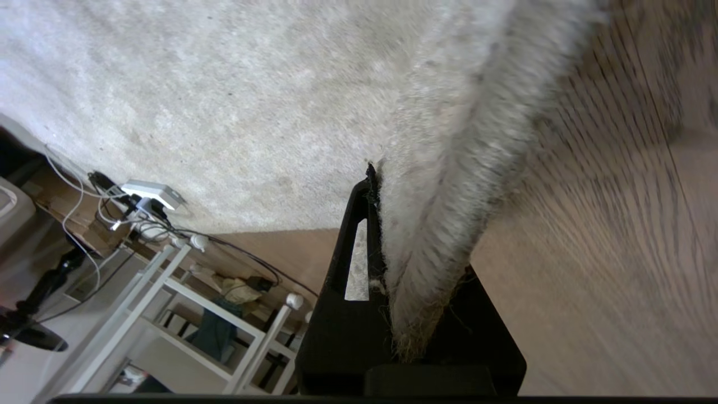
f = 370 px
Operator: Work out how far the spot at pixel (45, 222) is from the power strip located at (151, 194). (in millimeters) No need to be exact. Number only.
Robot: 1158
Operator: please estimate depth for the power strip located at (151, 194)
(in millimeters) No need to be exact. Number only.
Robot: 788
Operator: how far is the spot at pixel (37, 339) from the spot at pixel (18, 198) in real life
(in millimeters) No need to be exact. Number only.
Robot: 525
Operator: What distance separates the spot at pixel (67, 81) from the camera (millimeters)? No need to be exact. Number only.
Robot: 565
Operator: The spot at pixel (37, 339) and the spot at pixel (190, 185): which of them is farther from the lens?
Robot: spot at pixel (37, 339)
Operator: Tell me the distance from the viewpoint to the spot at pixel (45, 222). (in millimeters) No need to be exact. Number only.
Robot: 1525
Operator: i need the depth for the spot at pixel (413, 27)
(in millimeters) No need to be exact. Number only.
Robot: 238
Operator: Under 100 mm from the camera, the spot at pixel (681, 212)? (yes/no)
Robot: no
